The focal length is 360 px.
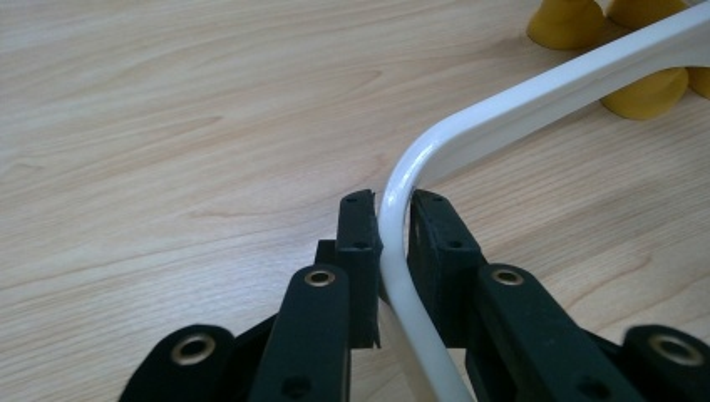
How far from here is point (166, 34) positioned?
0.787 feet

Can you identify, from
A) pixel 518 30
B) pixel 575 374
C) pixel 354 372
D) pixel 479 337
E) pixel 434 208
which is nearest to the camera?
pixel 575 374

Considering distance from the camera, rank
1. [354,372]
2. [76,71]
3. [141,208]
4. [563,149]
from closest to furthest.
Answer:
[354,372]
[141,208]
[563,149]
[76,71]

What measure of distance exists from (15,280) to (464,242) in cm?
18.6

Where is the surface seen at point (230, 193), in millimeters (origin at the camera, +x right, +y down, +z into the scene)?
(-62, -4, 178)

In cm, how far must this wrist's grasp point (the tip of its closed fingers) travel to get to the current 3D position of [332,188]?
7.2

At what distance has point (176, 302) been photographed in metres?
0.151

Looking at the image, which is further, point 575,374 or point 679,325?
point 679,325

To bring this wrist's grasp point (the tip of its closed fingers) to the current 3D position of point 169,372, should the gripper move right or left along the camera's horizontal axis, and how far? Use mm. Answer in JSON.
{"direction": "left", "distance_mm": 37}

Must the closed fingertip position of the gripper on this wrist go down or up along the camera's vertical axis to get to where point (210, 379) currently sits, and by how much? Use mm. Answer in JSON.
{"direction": "down", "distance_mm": 18}

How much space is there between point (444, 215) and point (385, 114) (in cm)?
12.6

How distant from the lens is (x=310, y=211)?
0.570 feet

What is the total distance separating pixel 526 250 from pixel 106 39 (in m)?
0.283

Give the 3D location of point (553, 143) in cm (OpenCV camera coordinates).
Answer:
(10.8, -3.2, 19.7)

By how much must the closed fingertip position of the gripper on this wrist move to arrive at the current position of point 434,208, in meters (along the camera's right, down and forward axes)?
(0.011, -0.006, -0.018)

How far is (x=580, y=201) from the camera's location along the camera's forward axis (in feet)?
0.585

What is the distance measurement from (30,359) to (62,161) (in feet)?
0.321

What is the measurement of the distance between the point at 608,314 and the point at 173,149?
21.9 centimetres

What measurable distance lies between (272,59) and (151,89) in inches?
2.89

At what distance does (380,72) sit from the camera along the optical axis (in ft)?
0.734

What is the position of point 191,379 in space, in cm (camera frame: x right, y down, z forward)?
(-2.4, 2.6, 5.2)

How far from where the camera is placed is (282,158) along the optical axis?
7.46 inches

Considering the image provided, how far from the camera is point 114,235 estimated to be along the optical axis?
0.166 metres

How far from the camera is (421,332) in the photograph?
0.080 metres

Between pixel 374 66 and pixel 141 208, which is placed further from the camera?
pixel 374 66

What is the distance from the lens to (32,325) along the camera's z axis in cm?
14.5

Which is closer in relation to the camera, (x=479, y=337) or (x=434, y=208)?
(x=479, y=337)
